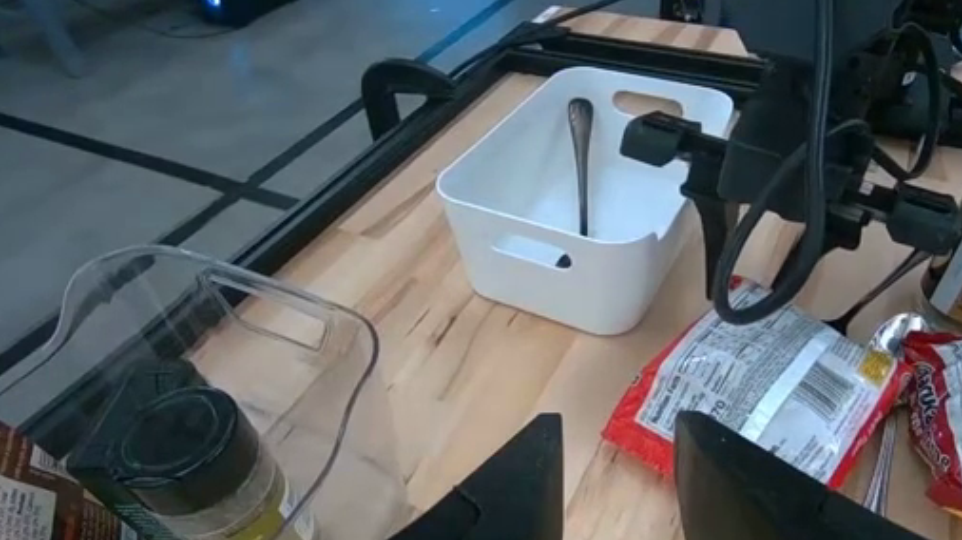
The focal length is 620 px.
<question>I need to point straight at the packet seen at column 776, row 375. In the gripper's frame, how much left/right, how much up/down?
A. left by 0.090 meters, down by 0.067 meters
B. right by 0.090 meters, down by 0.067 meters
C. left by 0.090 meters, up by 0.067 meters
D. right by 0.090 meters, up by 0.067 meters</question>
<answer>B. right by 0.090 meters, down by 0.067 meters</answer>
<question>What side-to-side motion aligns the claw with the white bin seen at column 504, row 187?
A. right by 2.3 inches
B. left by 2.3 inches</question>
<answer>B. left by 2.3 inches</answer>
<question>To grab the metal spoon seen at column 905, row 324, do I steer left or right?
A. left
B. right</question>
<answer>B. right</answer>
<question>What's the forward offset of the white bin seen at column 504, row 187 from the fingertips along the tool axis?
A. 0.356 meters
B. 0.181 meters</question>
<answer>A. 0.356 meters</answer>
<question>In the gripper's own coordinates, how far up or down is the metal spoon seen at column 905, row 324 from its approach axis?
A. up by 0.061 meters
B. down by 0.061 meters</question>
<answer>B. down by 0.061 meters</answer>
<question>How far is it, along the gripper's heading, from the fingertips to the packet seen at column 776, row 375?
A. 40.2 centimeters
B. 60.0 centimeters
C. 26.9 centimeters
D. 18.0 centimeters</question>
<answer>D. 18.0 centimeters</answer>
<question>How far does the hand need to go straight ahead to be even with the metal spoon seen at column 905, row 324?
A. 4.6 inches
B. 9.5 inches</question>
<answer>B. 9.5 inches</answer>
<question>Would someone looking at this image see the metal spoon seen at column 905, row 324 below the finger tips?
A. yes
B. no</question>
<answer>B. no</answer>
